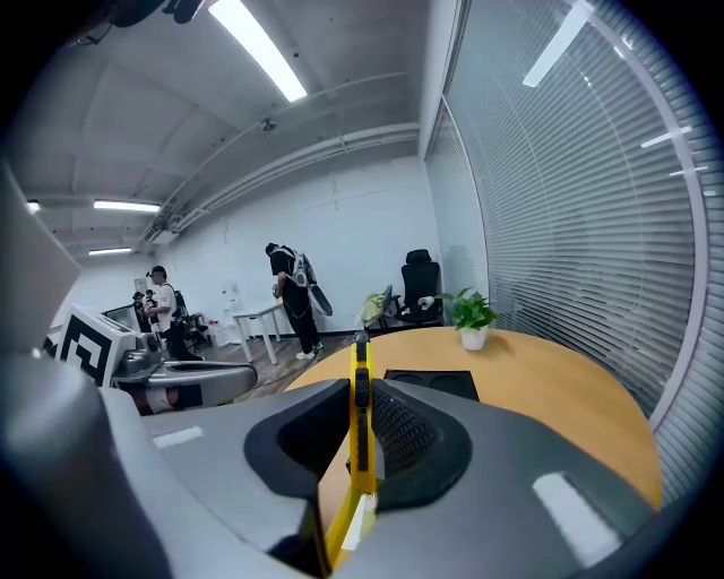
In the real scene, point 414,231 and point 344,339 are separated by 1.9 metres, point to point.
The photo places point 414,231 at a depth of 2.3 metres.
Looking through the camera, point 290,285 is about 1.9 metres away.
